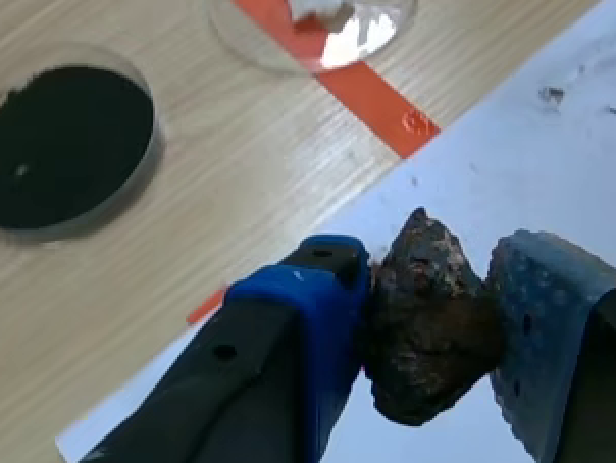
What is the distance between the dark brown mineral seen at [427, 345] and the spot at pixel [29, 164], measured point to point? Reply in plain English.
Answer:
9 inches
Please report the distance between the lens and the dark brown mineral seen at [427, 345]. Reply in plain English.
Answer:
Close to 5 inches.
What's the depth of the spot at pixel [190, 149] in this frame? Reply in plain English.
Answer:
The depth is 13 inches.
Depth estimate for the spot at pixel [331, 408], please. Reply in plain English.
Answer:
About 5 inches from the camera.
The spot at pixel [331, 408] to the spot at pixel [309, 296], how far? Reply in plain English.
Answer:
Around 1 inch, point to point.
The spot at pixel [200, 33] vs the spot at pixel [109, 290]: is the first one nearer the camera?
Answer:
No.
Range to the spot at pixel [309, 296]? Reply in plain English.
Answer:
Around 5 inches.
